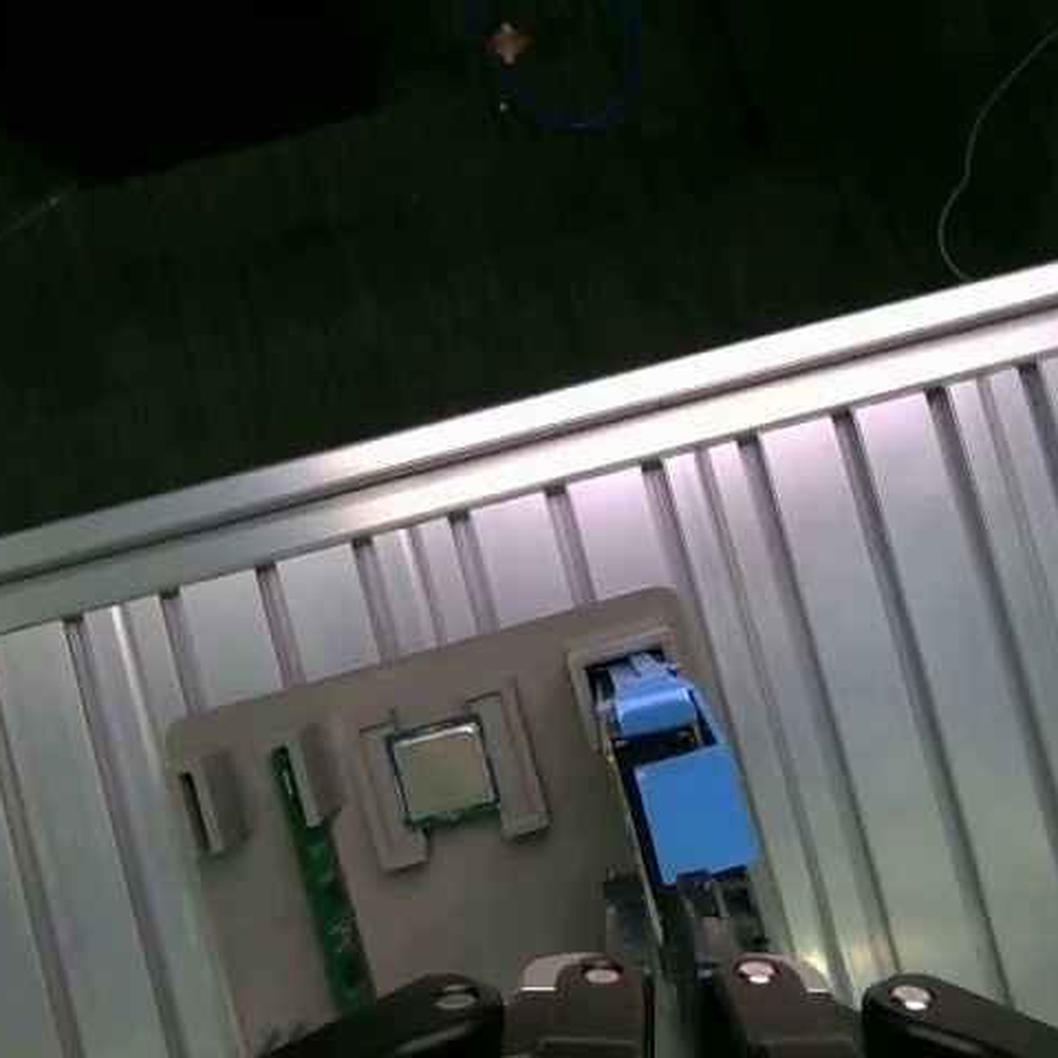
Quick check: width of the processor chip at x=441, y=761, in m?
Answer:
roughly 0.034 metres
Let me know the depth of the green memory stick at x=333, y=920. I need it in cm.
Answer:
roughly 31.6 centimetres
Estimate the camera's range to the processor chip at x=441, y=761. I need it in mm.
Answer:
roughly 322 millimetres
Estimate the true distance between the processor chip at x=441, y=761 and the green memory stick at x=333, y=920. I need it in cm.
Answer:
roughly 6.9 centimetres
